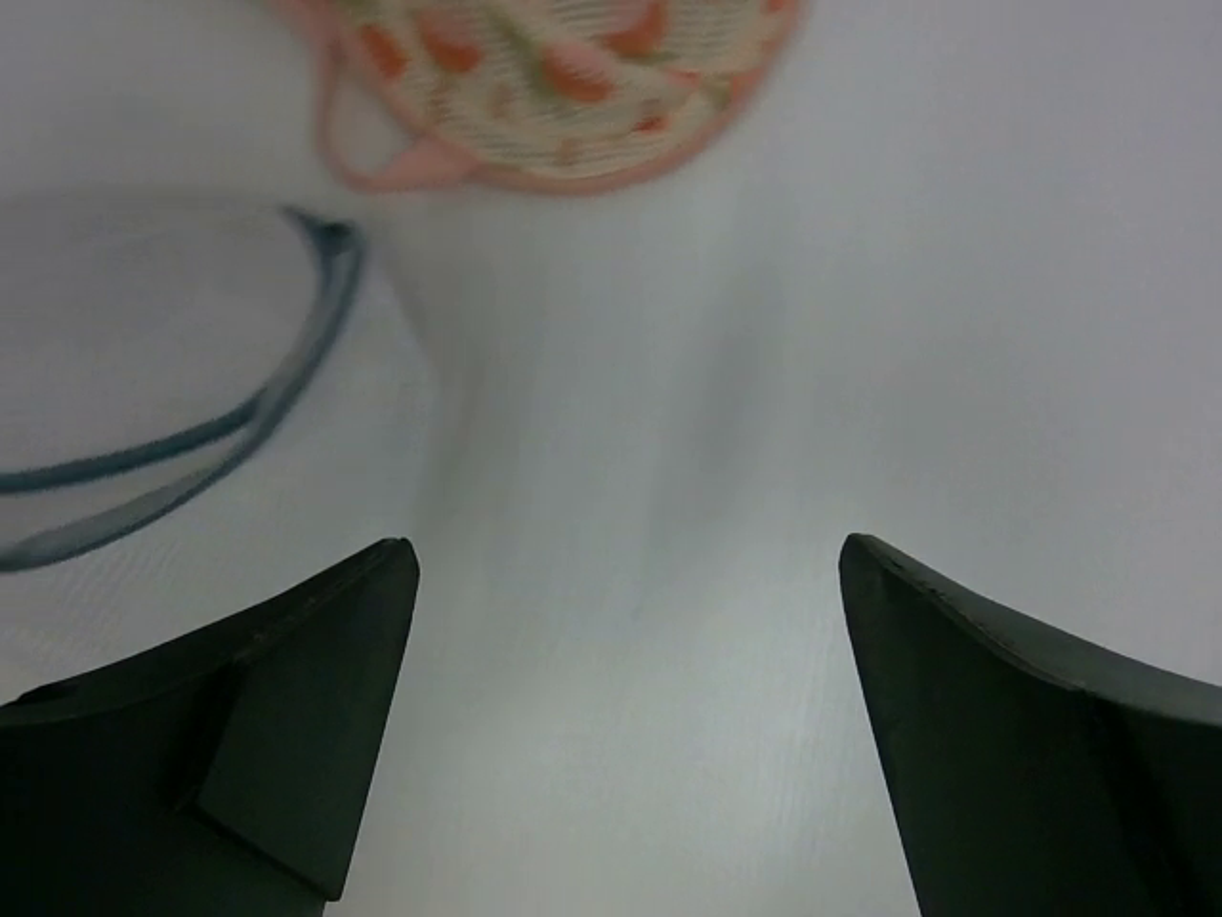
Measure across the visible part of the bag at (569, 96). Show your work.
Physical size ≈ 17.4 cm
Edges: (319, 96), (749, 96)
Size in pixels = 749 - 319 = 430 px
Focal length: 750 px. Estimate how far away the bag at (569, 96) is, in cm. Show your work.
Depth = focal length · physical size / size in pixels = 750 · 17.4 / 430 = 30.3 cm
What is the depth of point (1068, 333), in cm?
32.9
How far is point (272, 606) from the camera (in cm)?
10.5
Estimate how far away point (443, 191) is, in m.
0.306
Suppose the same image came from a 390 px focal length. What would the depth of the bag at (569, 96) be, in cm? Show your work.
Depth = focal length · physical size / size in pixels = 390 · 17.4 / 430 = 15.8 cm
